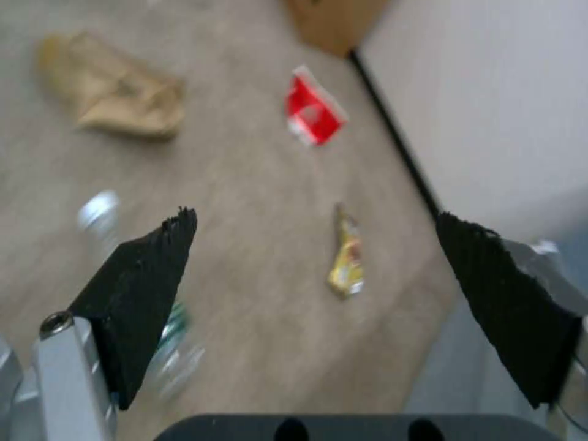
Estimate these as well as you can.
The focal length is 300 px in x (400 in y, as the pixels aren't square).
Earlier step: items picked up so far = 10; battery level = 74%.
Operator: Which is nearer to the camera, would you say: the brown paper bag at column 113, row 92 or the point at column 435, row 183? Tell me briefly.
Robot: Closer: the brown paper bag at column 113, row 92
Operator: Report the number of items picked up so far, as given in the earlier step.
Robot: 10 items
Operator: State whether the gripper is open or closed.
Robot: The gripper is open.
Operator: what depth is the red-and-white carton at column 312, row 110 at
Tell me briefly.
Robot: Somewhere near 75.4 centimeters.
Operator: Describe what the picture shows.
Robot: Between two black-padded gripper fingers, a beige floor is scattered with a crumpled brown paper bag, a red-and-white item, a yellow packet and a clear plastic bottle, beside a pale wall.
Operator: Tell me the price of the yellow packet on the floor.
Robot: Can't tell from the photo.
